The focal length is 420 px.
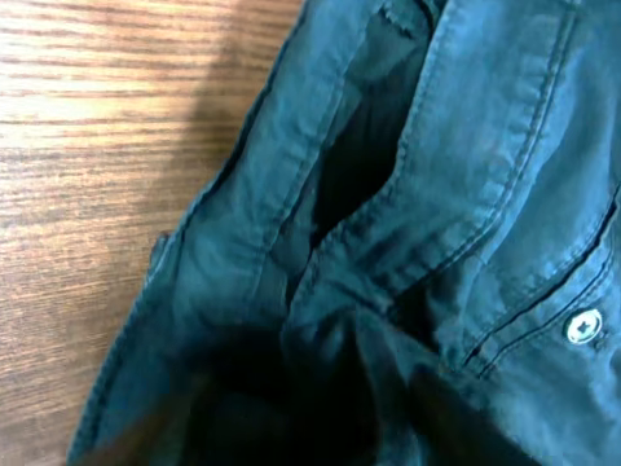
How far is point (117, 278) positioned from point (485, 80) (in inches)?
4.46

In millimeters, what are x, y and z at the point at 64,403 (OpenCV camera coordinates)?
(-65, 45, 111)

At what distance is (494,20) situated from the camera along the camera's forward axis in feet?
0.382

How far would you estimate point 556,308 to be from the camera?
0.487ft

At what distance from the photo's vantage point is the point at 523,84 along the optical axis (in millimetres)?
118

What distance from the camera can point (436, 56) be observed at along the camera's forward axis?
0.111m

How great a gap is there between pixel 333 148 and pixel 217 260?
0.042 m

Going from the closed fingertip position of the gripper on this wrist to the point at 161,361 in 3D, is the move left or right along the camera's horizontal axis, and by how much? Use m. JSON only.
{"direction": "left", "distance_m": 0.038}

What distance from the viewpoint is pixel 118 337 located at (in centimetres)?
11.0

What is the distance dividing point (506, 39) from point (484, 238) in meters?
0.057

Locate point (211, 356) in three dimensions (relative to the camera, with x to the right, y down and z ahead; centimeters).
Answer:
(-2.6, 3.3, 11.1)

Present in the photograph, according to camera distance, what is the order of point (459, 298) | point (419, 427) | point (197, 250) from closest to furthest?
point (419, 427) → point (197, 250) → point (459, 298)

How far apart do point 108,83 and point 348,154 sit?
2.41 inches

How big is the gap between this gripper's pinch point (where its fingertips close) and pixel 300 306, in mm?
24

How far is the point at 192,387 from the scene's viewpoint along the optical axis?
0.079 metres

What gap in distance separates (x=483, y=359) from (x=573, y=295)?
0.040 m

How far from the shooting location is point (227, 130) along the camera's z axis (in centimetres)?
11.0

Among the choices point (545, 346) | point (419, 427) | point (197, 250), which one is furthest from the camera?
point (545, 346)

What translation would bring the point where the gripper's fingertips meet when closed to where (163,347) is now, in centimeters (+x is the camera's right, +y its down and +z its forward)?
(-3.8, -0.5, 1.2)

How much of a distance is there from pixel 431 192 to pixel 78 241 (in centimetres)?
9.3

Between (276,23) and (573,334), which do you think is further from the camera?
(573,334)

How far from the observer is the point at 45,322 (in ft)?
0.340

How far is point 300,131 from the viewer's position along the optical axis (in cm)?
10.7

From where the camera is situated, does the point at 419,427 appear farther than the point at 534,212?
No

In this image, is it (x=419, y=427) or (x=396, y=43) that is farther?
(x=396, y=43)

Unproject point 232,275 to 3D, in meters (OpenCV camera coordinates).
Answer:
(-0.020, 0.011, 0.108)
